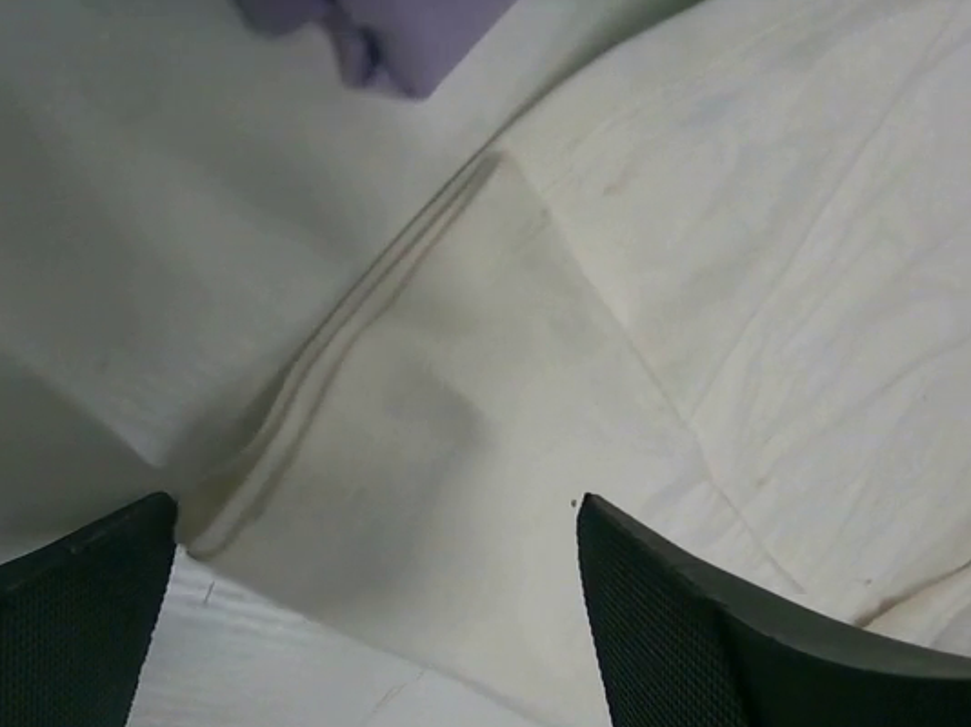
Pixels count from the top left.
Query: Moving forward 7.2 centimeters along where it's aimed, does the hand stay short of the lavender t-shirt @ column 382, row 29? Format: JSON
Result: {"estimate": false}
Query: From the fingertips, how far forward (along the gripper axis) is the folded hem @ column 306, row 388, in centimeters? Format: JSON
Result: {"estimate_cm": 2.3}
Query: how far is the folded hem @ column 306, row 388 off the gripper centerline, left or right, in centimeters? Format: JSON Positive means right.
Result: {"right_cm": -1.5}
